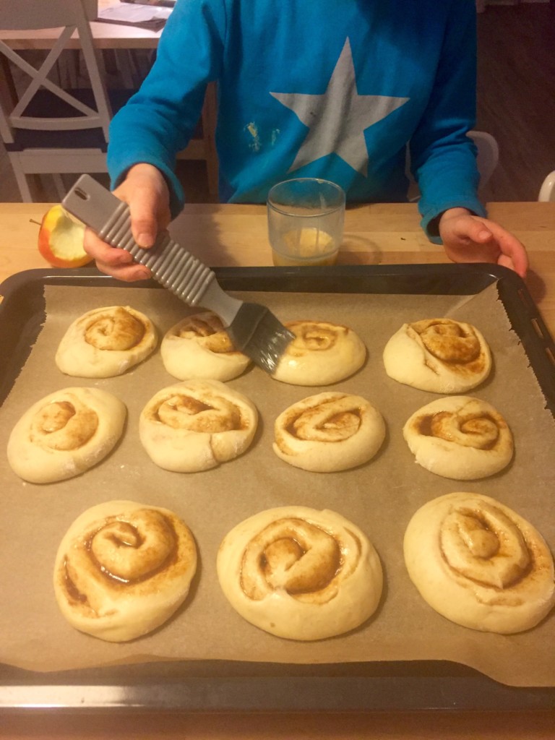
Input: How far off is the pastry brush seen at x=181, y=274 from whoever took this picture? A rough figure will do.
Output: 54 cm
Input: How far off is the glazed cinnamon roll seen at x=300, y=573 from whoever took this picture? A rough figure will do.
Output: 47 cm
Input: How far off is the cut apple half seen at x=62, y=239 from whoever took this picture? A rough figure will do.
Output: 63 cm
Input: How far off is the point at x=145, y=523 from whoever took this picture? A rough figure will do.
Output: 49 cm
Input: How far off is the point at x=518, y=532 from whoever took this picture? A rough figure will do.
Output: 48 cm
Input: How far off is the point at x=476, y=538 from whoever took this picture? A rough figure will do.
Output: 48 cm
